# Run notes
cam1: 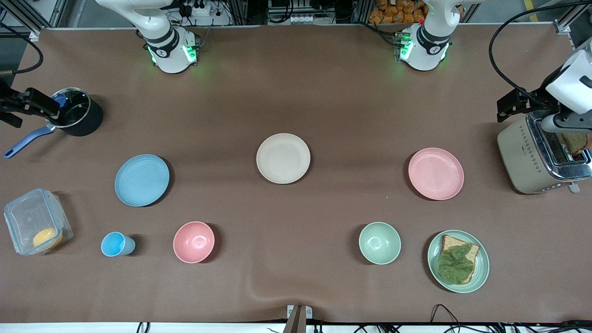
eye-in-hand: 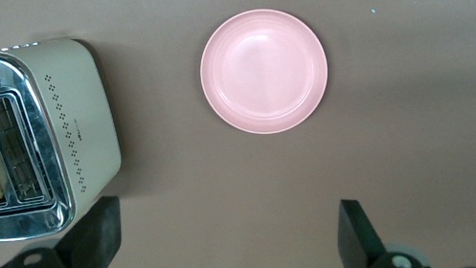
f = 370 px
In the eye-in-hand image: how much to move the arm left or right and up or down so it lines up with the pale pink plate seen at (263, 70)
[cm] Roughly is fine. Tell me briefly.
Go 3 centimetres right and 4 centimetres up.
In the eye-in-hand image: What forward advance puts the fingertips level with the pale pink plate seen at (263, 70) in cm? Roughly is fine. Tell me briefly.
44 centimetres.
